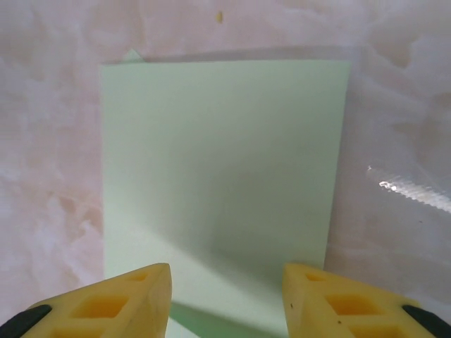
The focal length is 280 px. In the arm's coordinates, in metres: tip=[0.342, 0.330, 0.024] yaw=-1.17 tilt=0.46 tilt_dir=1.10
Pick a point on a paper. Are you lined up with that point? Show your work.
Paper: at (221, 149)
Where the gripper would land: (237, 260)
Offset right in the picture ≈ -0.006 m
Offset up in the picture ≈ 0.043 m
Picture right, in the arm's axes = (cos(yaw), sin(yaw)) = (cos(-1.17), sin(-1.17)) = (0.390, -0.921)
Picture up, in the arm's axes = (-sin(yaw), cos(yaw)) = (0.921, 0.390)
Move = offset right × picture right + offset up × picture up = -0.006 × (0.390, -0.921) + 0.043 × (0.921, 0.390) = (0.037, 0.022) m
New position = tip + move = (0.342, 0.330) + (0.037, 0.022) = (0.379, 0.352) m
Distance to move = √(0.037² + 0.022²) = 0.043 m
Lined up (within 0.02 m)? 0.043 ≥ 0.02, so no
